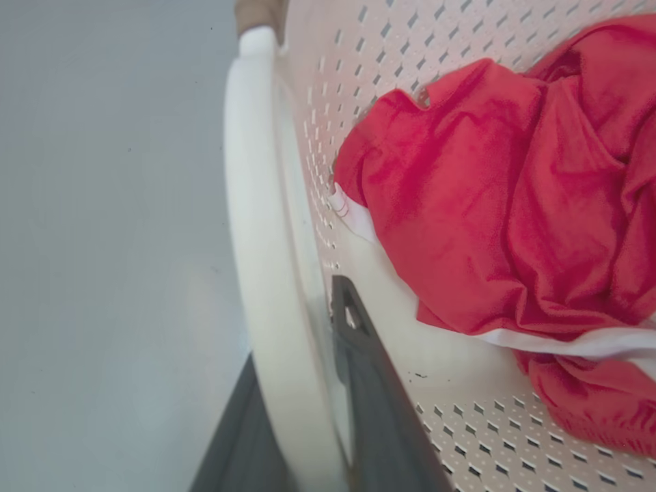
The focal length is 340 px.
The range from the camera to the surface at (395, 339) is 204 millimetres.
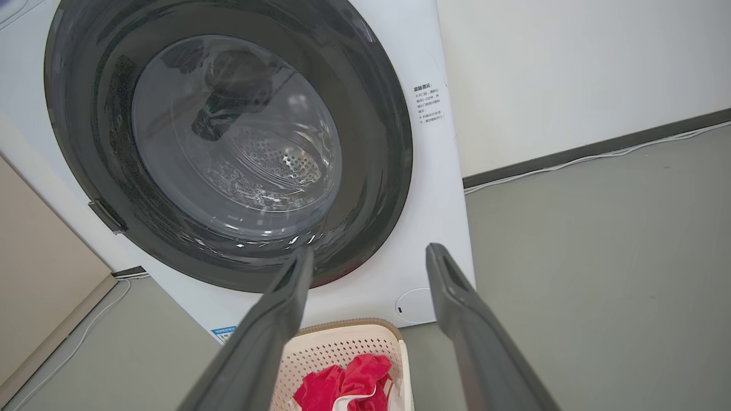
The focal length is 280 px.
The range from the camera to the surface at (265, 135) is 412 millimetres.
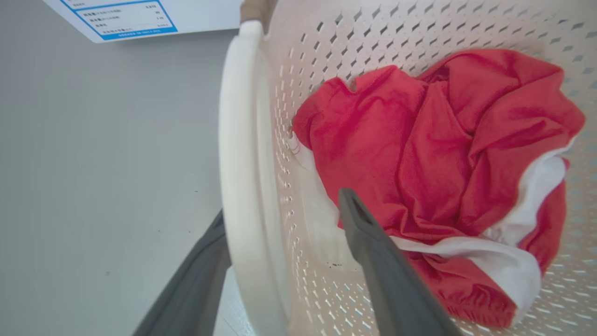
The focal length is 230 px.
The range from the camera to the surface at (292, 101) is 180 millimetres.
